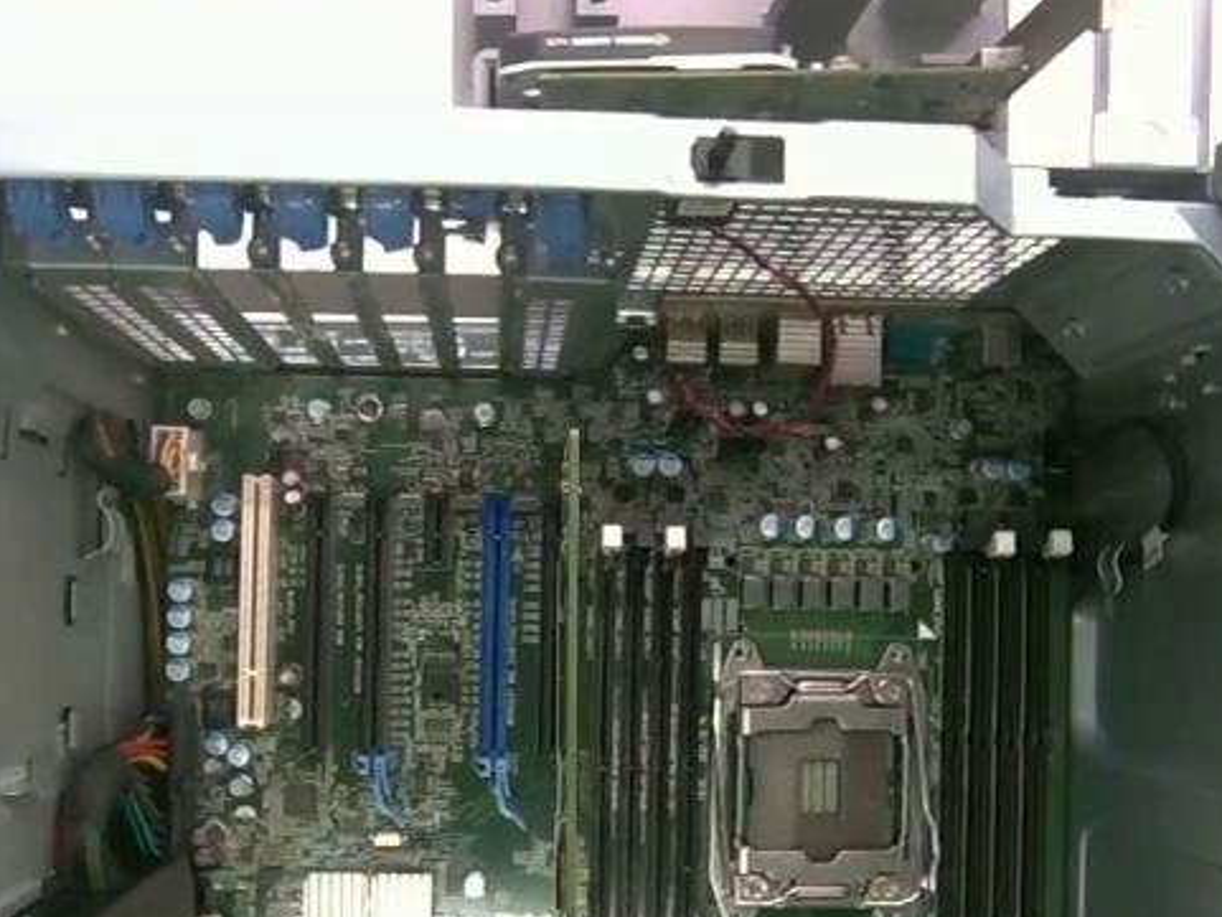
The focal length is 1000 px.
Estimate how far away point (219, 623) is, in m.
0.35
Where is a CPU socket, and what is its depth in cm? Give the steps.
Location: (819, 760)
Endpoints: (816, 671), (824, 905)
Apparent size = sqrt((824 - 816)^2 + (905 - 671)^2) = 234 px
True size: about 8.2 cm
Depth = focal length * true size / apparent size = 1000 * 8.2 / 234 = 35.0 cm
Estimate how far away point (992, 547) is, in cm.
34.2
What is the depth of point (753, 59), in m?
0.30
